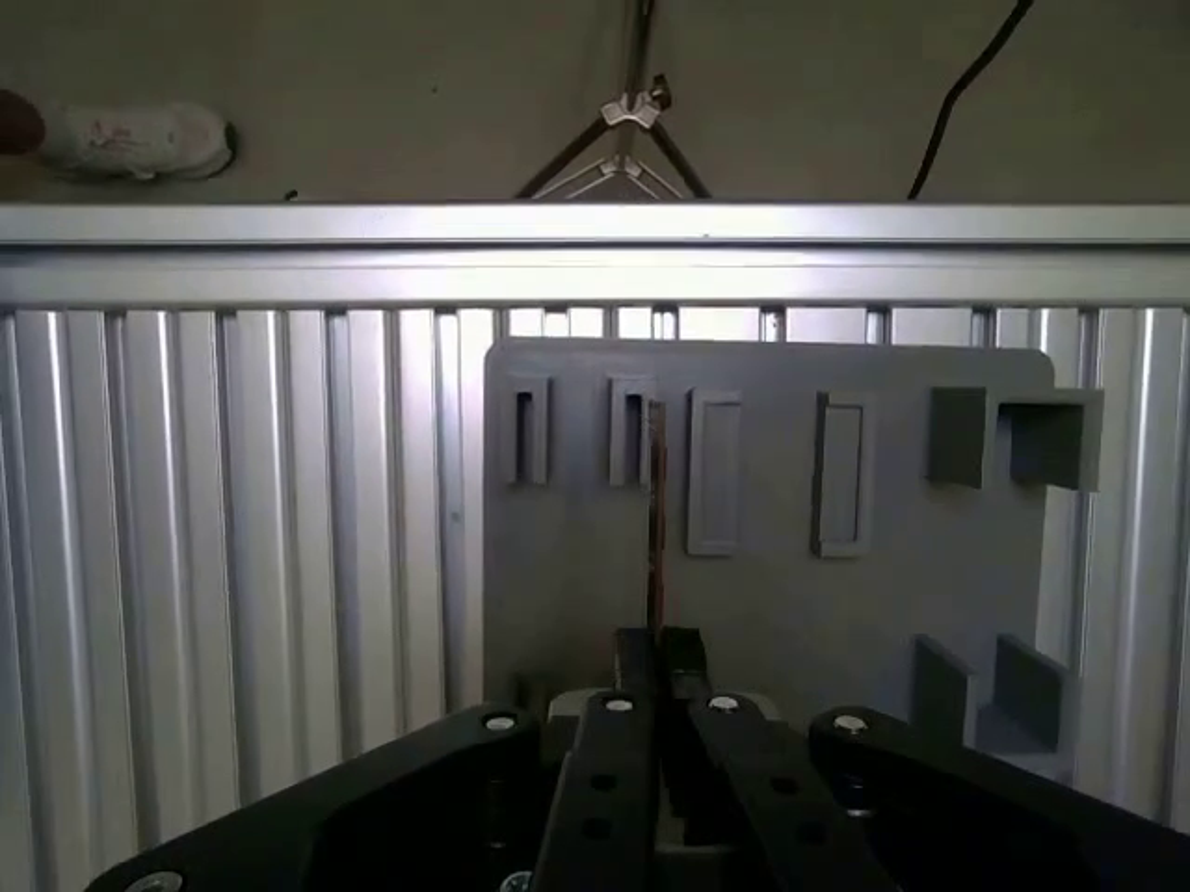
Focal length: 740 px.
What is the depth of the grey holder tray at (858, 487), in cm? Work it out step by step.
Actual span ≈ 20.5 cm
Edge pixels: (487, 512), (1038, 563)
Span in the image = √((1038 - 487)² + (563 - 512)²) = 553 px
Distance from the camera = focal length · actual span / span in the image = 740 · 20.5 / 553 = 27.4 cm
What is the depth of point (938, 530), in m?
0.269
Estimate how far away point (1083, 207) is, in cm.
26.8
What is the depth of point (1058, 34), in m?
1.006
